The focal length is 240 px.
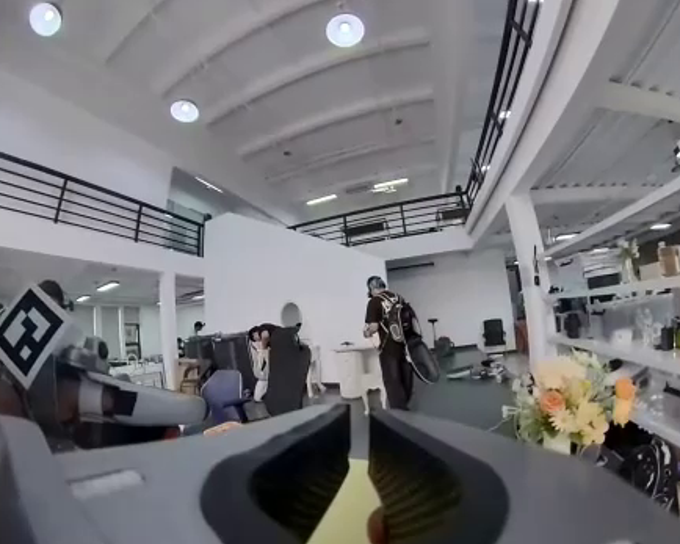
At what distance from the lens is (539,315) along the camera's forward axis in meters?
2.019

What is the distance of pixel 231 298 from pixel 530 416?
4.702 metres

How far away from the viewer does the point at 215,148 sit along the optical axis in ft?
18.672

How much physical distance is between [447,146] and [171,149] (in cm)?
647.3

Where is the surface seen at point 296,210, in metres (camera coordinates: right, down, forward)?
(-1.566, -2.222, 8.531)

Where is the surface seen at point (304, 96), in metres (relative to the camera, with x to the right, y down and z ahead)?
(-0.851, -4.041, 4.870)

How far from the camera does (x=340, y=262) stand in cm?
381.1

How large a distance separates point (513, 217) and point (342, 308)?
8.782ft

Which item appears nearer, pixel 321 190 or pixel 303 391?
pixel 303 391

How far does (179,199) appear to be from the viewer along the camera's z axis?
6.153 meters

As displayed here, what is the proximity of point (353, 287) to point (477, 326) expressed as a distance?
138.91 inches

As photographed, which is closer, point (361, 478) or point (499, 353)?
point (361, 478)

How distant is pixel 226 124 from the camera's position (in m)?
5.363

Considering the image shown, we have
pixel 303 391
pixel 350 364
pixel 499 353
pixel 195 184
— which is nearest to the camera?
pixel 303 391

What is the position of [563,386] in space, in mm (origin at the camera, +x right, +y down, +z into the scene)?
(327, 163, 241)

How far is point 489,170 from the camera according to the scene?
2.552m

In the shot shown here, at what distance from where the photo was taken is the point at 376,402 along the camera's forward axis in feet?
9.213

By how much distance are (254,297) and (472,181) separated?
494.5 cm

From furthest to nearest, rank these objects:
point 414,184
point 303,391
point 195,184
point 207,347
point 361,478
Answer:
point 414,184 > point 195,184 > point 207,347 > point 303,391 > point 361,478

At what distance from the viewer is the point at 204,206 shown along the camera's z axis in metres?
6.744

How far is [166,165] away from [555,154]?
6571 millimetres

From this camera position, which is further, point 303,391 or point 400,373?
point 400,373

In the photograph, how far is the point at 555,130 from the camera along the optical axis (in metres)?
1.279
